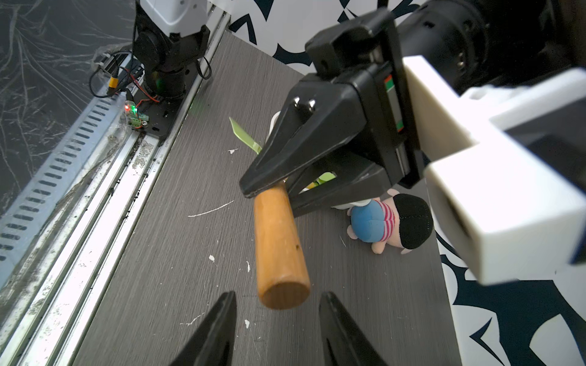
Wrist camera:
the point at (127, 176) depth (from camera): 31.5 cm.
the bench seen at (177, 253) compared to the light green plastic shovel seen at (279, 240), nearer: The light green plastic shovel.
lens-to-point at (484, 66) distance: 13.2 cm.
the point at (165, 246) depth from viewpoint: 30.1 cm.
